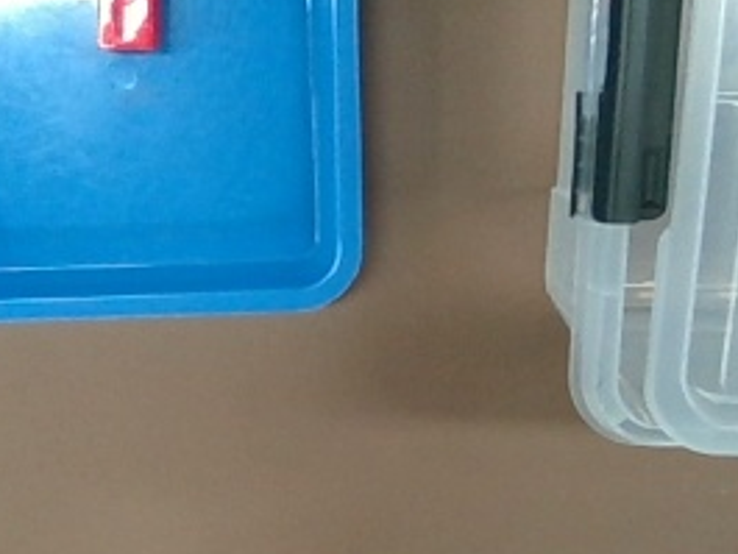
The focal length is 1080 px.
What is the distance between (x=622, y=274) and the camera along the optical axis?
1.580ft

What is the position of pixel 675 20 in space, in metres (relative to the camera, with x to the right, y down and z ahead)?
(0.127, -0.107, 0.469)

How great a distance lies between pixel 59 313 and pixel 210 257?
94 mm

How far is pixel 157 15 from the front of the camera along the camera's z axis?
0.58 meters

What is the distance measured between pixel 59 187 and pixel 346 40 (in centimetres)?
18.8

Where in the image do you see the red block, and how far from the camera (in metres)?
(126, 4), 0.575 metres

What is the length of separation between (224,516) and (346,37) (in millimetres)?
303

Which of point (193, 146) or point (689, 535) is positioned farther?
point (689, 535)

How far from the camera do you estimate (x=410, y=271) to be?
652mm

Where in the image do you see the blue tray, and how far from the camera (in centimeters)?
[110, 282], 62.2 centimeters

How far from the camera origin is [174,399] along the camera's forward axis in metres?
0.65

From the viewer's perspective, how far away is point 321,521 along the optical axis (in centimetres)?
67.9

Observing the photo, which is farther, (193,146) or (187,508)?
(187,508)

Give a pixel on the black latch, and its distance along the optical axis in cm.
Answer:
(644,4), 45.6 cm

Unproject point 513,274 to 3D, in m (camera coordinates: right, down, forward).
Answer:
(0.084, -0.002, 0.658)

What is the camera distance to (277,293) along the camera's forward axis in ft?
2.04

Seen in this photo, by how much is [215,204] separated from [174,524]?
205 mm

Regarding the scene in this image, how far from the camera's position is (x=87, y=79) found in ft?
2.00

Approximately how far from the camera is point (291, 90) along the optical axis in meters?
0.62
